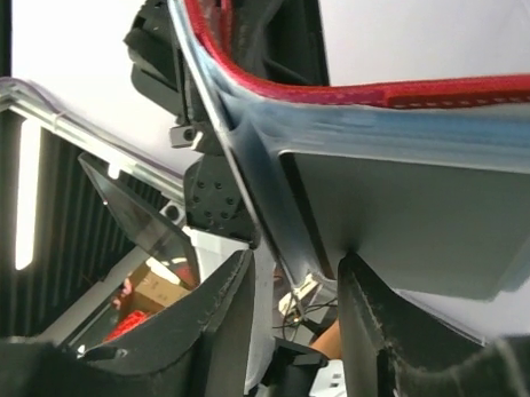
Side offset from my fingertips to the dark grey card at (x=419, y=219)? Report lengths in cm. -> 3.1 centimetres right
